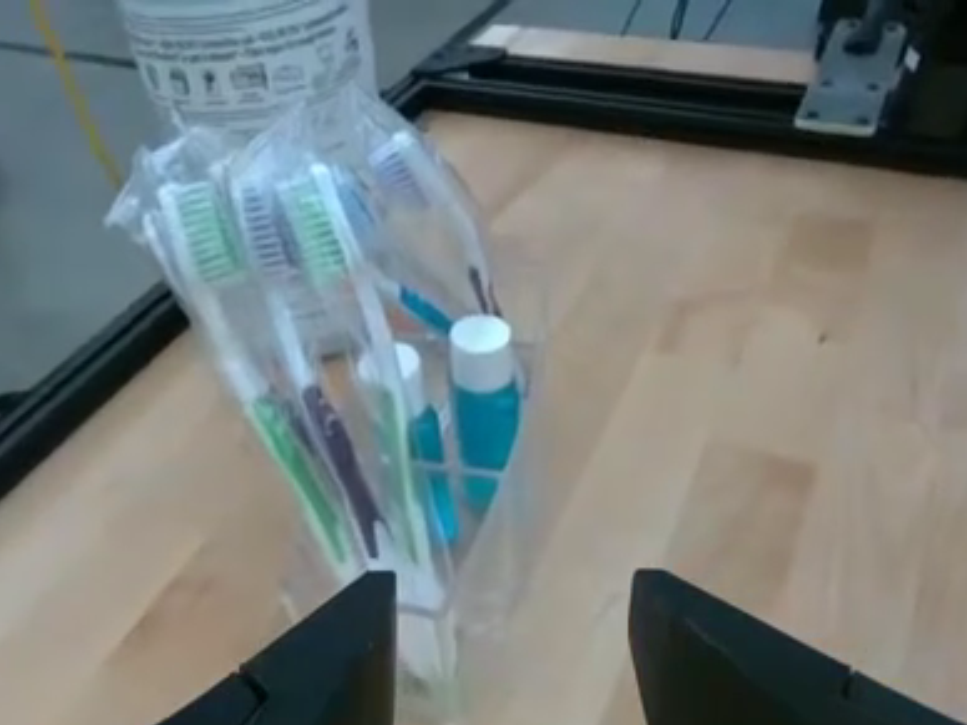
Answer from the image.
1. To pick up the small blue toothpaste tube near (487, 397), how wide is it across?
25 mm
